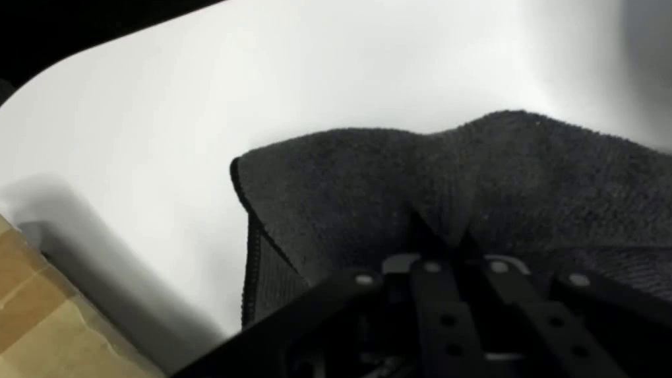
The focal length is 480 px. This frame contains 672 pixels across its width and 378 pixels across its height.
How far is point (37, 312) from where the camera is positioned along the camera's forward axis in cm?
20.7

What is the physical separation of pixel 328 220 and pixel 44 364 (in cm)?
13.2

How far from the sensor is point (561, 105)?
0.623ft

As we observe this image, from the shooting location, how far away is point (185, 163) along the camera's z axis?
0.242m

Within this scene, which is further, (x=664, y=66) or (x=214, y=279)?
(x=214, y=279)

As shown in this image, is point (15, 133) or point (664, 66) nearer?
point (664, 66)

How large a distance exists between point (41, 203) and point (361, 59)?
194 mm

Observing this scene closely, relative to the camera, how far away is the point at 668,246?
0.516ft

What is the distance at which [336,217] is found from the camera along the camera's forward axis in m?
0.164

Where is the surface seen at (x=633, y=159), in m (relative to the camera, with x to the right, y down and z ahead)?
(0.105, -0.010, 0.168)

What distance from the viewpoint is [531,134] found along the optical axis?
17.6 centimetres

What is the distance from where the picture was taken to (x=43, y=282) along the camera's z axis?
0.704ft

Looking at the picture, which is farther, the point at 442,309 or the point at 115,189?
the point at 115,189

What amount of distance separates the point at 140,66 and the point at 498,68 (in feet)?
0.576

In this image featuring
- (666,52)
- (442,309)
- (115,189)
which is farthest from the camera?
(115,189)

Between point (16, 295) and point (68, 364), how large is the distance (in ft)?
0.138

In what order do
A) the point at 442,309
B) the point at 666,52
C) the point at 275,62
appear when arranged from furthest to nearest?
the point at 275,62, the point at 666,52, the point at 442,309

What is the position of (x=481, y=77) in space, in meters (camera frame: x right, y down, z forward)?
(0.060, -0.046, 0.199)

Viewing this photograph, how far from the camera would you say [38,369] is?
0.195 metres

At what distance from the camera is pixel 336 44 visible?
0.218 m

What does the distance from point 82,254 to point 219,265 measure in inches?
3.29

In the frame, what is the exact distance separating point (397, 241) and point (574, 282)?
0.182 feet

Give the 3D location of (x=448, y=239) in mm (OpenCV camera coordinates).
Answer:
(34, 15, 146)
